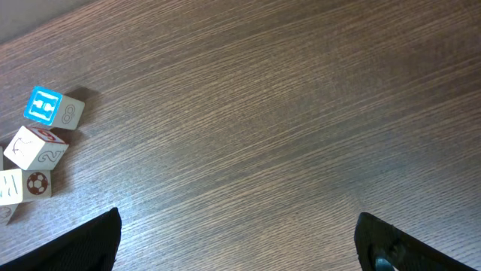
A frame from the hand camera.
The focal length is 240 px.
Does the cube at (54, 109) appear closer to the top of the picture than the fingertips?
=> Yes.
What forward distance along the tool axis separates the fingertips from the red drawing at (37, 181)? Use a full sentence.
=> In the gripper's forward direction, the gap from the tips to the red drawing at (37, 181) measures 11.2 centimetres.
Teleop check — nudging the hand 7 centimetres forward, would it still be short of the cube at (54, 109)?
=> yes
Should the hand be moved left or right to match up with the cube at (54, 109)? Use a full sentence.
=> From the hand's current position, the cube at (54, 109) is to the left.
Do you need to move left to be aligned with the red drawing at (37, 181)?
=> yes
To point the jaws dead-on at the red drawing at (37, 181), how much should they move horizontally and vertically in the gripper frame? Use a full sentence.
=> The alignment correction needed for the red drawing at (37, 181) in the gripper's own frame is 18.6 centimetres to the left and 6.1 centimetres down.
